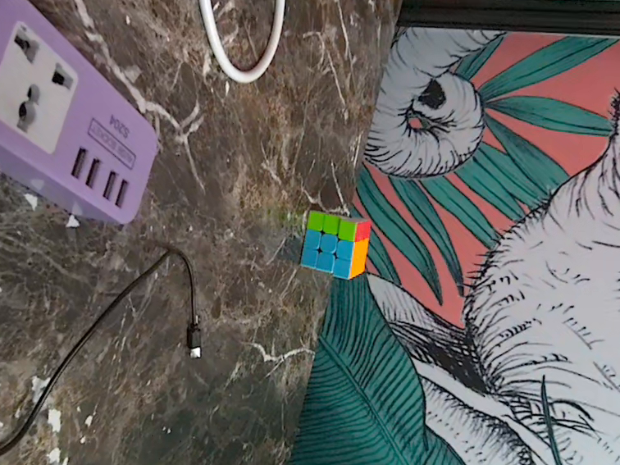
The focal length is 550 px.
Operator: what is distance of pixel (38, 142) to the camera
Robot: 21.3 centimeters.
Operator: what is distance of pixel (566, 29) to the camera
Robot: 80.3 centimeters.
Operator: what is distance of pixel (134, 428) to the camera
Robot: 34.8 centimeters.
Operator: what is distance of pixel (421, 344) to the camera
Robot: 74.5 centimeters.
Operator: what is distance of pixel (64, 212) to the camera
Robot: 27.0 centimeters.
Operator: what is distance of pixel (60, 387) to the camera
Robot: 28.0 centimeters.
